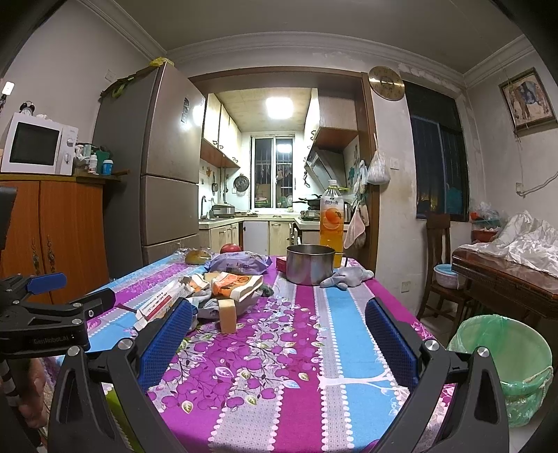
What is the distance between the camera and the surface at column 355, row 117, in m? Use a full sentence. The surface at column 355, row 117 has a depth from the camera of 1.66 m.
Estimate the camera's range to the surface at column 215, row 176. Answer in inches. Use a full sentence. From the lens, the surface at column 215, row 176 is about 133 in away.
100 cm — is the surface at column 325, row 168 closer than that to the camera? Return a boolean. false
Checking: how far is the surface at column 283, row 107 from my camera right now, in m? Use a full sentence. The surface at column 283, row 107 lies at roughly 2.56 m from the camera.
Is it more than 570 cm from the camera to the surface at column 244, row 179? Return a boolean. false
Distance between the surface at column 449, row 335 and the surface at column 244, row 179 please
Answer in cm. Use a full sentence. The vector from the surface at column 449, row 335 to the surface at column 244, row 179 has a length of 361 cm.
